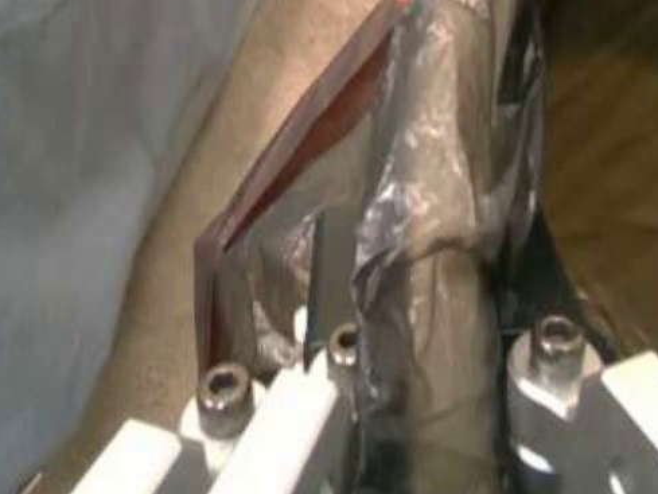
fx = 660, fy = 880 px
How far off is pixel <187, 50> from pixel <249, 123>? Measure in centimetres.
19.3
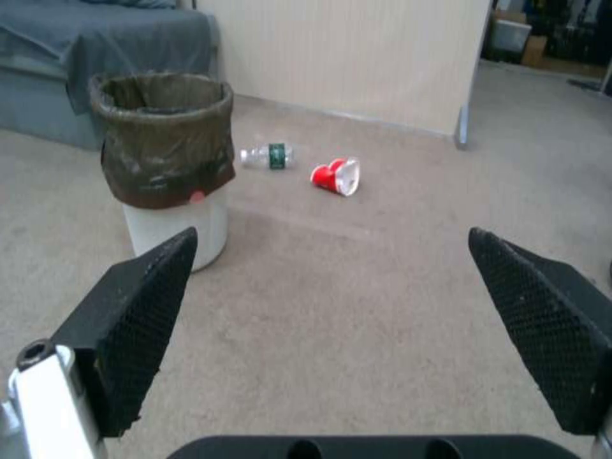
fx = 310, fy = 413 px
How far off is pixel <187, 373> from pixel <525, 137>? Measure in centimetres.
171.3
